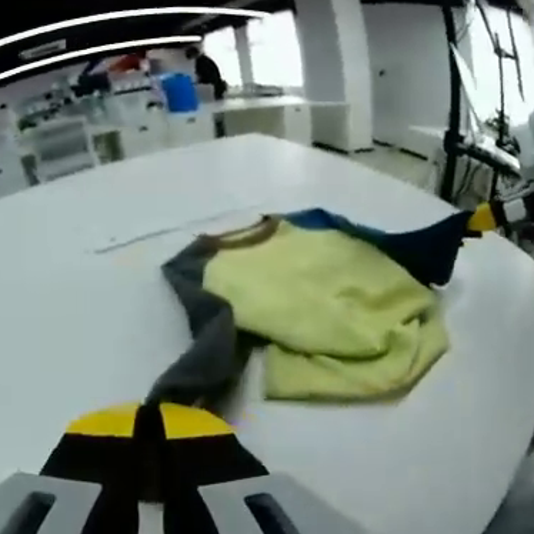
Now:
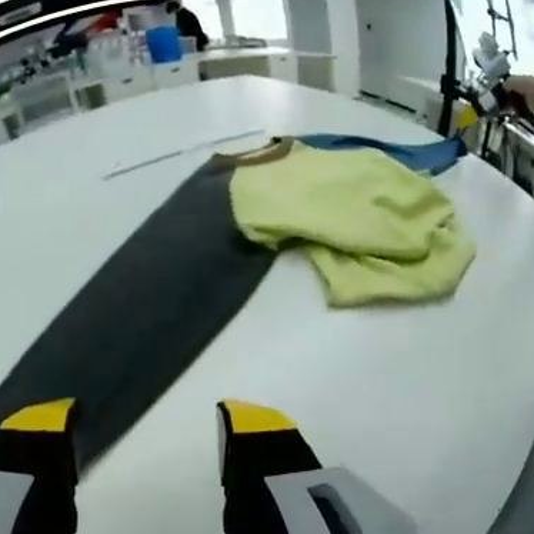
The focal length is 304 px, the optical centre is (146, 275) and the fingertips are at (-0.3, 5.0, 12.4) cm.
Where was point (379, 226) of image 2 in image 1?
[334, 324]
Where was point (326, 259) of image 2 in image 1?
[275, 353]
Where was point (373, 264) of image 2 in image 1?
[320, 362]
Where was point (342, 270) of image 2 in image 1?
[287, 365]
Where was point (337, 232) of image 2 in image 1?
[290, 330]
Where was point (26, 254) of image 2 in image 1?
[19, 322]
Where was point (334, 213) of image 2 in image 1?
[295, 307]
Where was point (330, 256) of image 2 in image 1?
[279, 350]
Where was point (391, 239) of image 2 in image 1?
[344, 338]
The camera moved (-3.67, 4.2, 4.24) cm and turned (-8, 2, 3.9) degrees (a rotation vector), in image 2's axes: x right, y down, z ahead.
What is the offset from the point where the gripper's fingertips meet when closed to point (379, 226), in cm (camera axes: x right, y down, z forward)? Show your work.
Match in image 1: (334, 324)
Lens distortion: too large to triangulate
Depth by eye ≈ 22.5 cm
Right of the camera ≈ 22.3 cm
Down from the camera ≈ -4.7 cm
Offset = (right, down, depth) - fingertips = (22.3, -4.7, 22.5) - (-0.3, 5.0, 12.4) = (22.6, -9.7, 10.1) cm
Would closing now pinch that exact spot? no
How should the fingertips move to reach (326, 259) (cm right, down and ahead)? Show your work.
Match in image 1: (275, 353)
Lens distortion: too large to triangulate
Depth by eye ≈ 21.7 cm
Right of the camera ≈ 14.7 cm
Down from the camera ≈ -1.4 cm
Offset = (right, down, depth) - fingertips = (14.7, -1.4, 21.7) - (-0.3, 5.0, 12.4) = (15.0, -6.4, 9.3) cm
Would closing now pinch that exact spot? no
